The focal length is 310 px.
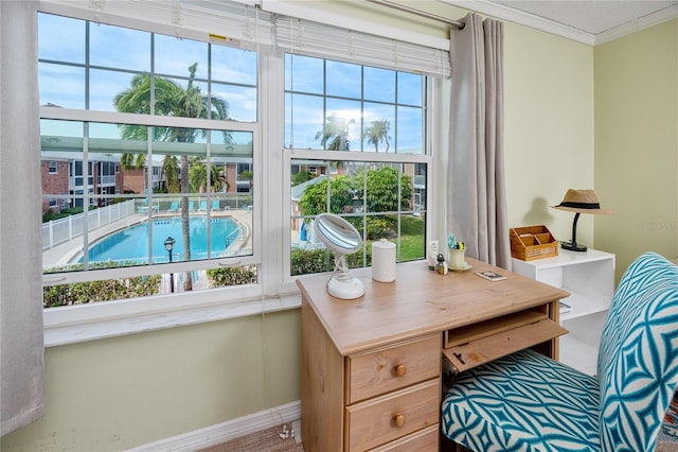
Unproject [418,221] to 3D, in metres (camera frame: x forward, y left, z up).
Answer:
(1.93, -0.50, 0.03)

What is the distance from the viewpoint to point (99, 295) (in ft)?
4.42

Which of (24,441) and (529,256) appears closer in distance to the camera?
(24,441)

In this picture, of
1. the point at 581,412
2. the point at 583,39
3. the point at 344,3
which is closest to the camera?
the point at 581,412

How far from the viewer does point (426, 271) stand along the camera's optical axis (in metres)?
1.56

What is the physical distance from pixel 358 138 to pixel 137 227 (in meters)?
1.19

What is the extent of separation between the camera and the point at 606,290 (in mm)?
2008

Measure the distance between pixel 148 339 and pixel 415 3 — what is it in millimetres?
2183

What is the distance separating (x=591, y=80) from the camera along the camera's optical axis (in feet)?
7.80

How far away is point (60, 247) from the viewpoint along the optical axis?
1262 mm

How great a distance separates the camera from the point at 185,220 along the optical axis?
1.45 metres

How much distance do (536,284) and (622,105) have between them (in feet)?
6.18

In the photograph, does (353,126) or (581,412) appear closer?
(581,412)

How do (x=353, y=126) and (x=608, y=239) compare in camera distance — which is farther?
(x=608, y=239)

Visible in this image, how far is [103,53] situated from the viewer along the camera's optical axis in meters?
1.29

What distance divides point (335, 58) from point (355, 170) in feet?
1.86

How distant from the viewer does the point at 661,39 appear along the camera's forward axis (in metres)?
2.03

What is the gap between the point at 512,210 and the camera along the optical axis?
6.89 feet

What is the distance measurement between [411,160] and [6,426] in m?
2.05

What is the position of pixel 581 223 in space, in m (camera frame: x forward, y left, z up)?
(2.45, -1.93, 0.02)

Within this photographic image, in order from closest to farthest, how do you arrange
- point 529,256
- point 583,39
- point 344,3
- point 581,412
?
point 581,412, point 344,3, point 529,256, point 583,39

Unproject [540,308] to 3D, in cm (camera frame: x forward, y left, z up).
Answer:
(130, -85, -35)

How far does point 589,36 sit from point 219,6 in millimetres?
2642
